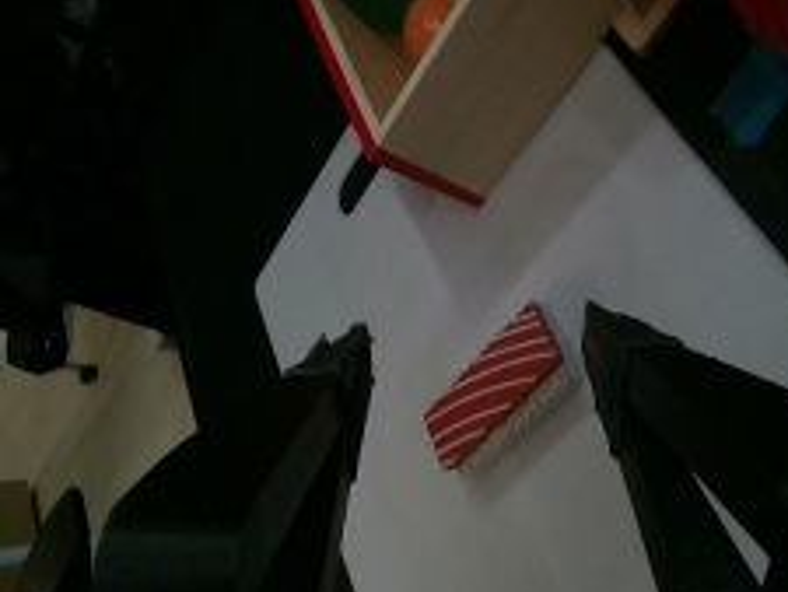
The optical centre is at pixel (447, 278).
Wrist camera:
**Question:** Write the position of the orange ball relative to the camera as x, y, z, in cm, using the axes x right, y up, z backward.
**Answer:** -1.0, 10.8, -29.6

